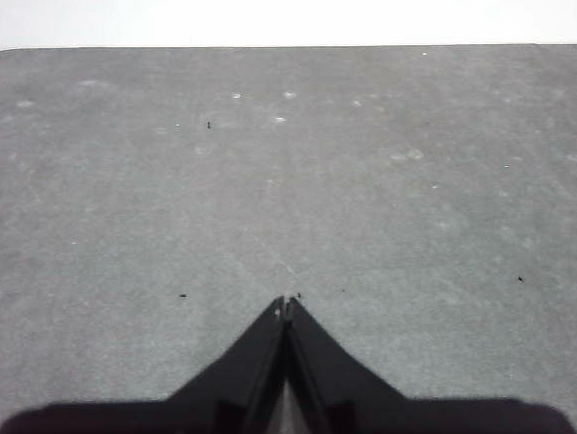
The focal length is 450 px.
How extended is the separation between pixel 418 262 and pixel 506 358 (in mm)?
83

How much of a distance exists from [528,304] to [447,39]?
560 mm

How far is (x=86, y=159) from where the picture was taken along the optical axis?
0.412 metres

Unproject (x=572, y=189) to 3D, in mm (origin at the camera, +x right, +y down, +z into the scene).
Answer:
(242, -23, 391)

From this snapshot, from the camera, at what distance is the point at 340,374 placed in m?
0.087

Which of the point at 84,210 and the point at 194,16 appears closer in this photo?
the point at 84,210

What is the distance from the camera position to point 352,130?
0.477 m

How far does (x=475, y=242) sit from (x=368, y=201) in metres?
0.086

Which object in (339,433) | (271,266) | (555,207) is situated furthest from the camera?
(555,207)

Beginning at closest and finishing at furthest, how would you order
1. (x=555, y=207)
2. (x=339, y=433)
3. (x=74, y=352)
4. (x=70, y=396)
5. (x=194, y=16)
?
(x=339, y=433), (x=70, y=396), (x=74, y=352), (x=555, y=207), (x=194, y=16)

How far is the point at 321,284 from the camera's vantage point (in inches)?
11.50

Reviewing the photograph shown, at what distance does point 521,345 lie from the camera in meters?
0.257

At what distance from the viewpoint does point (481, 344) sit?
257 millimetres

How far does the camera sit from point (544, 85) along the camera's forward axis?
23.28 inches

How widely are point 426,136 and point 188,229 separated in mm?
271

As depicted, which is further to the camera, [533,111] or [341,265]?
[533,111]

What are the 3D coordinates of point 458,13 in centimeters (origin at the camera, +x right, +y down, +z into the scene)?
(25.9, -31.0, 69.9)

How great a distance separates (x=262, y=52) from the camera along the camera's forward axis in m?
0.681

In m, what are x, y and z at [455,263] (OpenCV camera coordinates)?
(0.114, 0.032, 0.312)

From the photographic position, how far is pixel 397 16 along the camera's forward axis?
69.1cm

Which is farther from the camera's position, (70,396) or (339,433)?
(70,396)

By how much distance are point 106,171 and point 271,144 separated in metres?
0.154

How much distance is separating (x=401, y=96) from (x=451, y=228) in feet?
0.860
